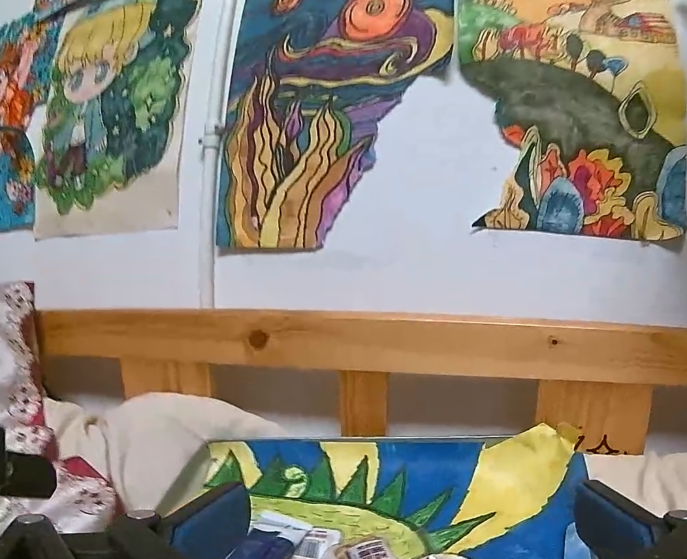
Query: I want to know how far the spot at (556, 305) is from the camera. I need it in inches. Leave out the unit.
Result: 19.7
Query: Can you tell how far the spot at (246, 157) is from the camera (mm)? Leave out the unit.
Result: 571
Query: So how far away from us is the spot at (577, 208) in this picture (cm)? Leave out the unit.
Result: 49.6
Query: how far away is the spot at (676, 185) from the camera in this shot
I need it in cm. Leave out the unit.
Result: 46.6
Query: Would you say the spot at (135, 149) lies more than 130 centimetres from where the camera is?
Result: no
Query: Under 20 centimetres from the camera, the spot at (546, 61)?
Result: no
